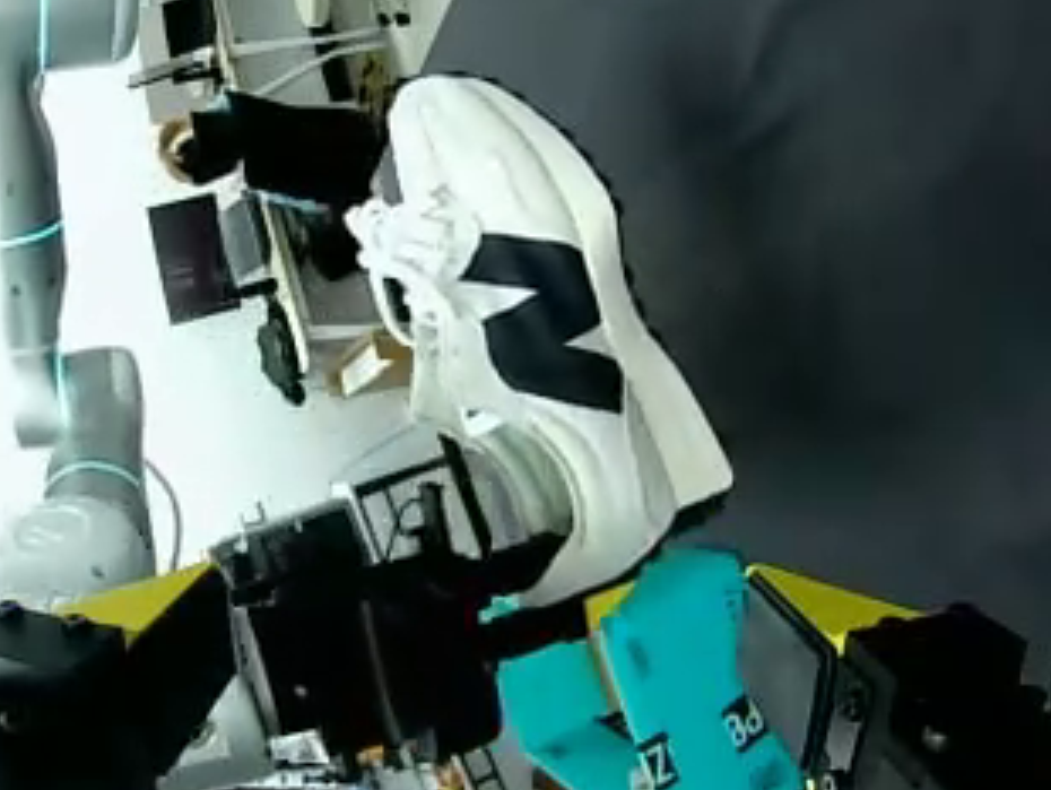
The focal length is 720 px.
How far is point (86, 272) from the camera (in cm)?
315.7
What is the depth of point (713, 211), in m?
0.526
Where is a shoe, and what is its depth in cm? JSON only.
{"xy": [527, 327], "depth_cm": 34.5}
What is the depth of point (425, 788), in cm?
280.2
